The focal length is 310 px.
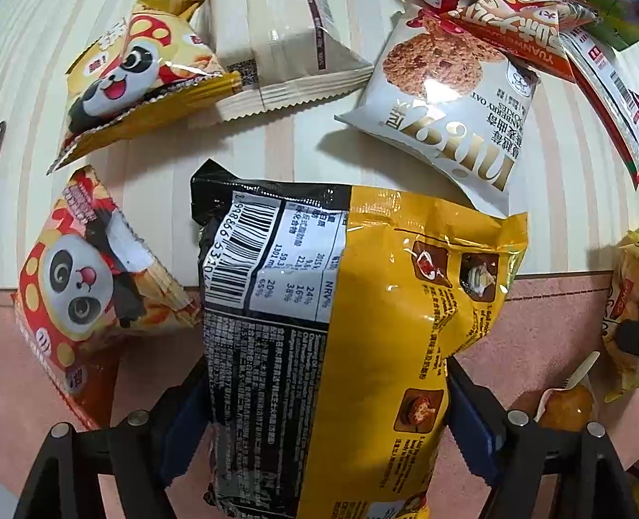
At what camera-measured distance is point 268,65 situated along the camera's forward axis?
0.12 metres

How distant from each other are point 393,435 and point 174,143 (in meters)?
0.17

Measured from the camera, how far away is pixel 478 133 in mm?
108

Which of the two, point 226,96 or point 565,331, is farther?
point 565,331

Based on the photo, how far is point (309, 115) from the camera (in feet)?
0.46

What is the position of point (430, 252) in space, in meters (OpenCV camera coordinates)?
(0.037, -0.002, 0.098)

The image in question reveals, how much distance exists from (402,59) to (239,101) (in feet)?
0.26

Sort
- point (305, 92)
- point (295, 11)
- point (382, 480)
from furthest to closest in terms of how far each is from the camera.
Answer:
point (305, 92) → point (295, 11) → point (382, 480)

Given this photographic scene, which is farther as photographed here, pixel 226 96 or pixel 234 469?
pixel 226 96

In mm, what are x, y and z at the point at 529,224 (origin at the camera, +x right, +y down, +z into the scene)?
(123, -22, 147)

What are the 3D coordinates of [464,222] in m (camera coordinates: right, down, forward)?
(0.052, -0.014, 0.100)

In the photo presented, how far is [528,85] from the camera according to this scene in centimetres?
11.0

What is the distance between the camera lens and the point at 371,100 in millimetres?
107

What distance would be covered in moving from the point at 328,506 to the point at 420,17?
218 millimetres

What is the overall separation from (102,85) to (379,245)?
0.407 feet

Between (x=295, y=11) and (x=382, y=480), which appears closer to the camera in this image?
(x=382, y=480)

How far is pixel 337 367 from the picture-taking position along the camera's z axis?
3.28 inches

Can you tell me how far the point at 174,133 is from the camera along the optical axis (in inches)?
5.55

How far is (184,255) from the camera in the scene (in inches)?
5.62

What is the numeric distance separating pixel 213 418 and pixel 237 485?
2.8 cm

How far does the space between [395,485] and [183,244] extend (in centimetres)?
14.2

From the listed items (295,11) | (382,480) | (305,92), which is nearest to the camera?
(382,480)

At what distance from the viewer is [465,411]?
0.248 feet
